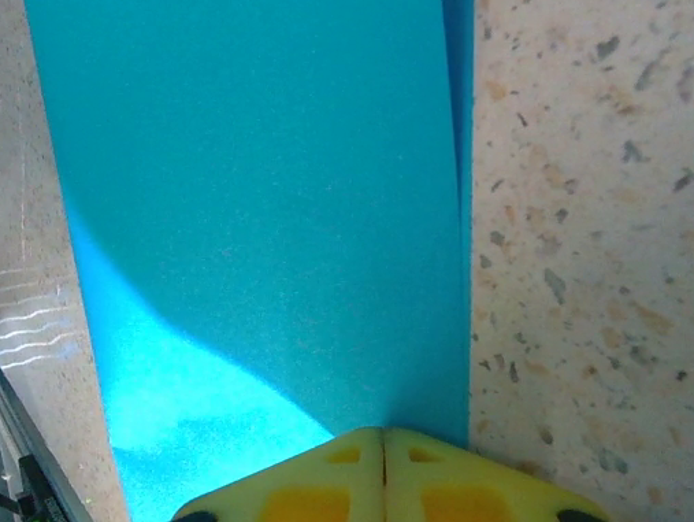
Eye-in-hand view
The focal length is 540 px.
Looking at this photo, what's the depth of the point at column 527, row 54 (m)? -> Depth: 0.063 m.
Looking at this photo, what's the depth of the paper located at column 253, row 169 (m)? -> Depth: 0.094 m.
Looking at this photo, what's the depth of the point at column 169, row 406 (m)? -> Depth: 0.123 m.
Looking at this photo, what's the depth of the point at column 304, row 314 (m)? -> Depth: 0.095 m.
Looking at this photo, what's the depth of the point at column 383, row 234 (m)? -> Depth: 0.081 m.
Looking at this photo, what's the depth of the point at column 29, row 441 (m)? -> Depth: 0.443 m.
